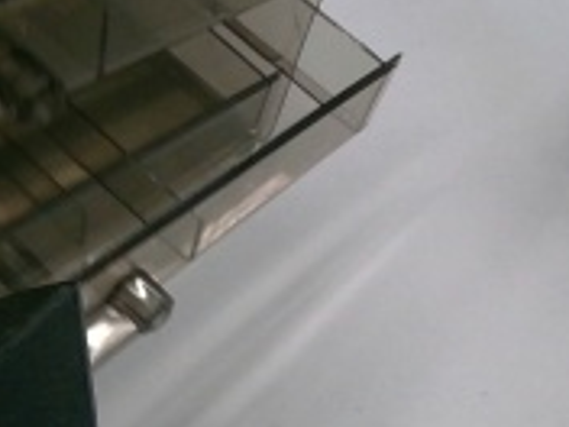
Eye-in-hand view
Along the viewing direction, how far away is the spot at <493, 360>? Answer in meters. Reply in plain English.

I'd estimate 0.234 m.

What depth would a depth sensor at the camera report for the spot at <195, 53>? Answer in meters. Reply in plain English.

0.183 m.

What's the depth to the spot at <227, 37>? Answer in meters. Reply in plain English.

0.185 m from the camera.

